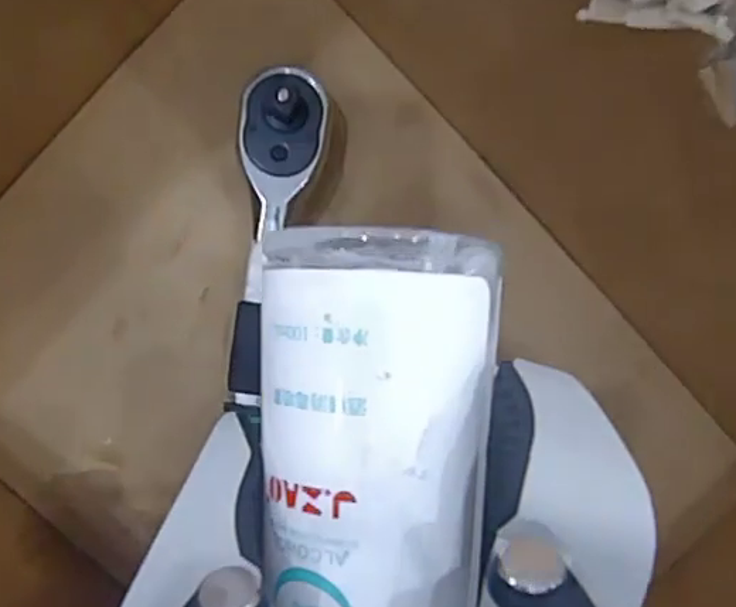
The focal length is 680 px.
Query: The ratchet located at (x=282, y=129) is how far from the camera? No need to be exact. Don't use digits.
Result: Twenty-five centimetres.
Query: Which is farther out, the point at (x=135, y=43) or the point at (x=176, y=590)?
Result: The point at (x=135, y=43).
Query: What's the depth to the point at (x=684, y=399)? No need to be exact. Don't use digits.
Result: Twenty-seven centimetres.
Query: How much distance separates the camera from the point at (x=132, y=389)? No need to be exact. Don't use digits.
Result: Twenty-six centimetres.
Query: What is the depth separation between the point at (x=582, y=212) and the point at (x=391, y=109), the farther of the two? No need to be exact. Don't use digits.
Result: Four centimetres.
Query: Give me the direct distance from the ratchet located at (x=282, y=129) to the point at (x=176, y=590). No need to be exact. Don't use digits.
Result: Eighteen centimetres.
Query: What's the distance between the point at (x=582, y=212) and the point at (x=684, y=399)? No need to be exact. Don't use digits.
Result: Ten centimetres.
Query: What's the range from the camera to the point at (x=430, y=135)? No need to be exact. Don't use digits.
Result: Twenty-seven centimetres.
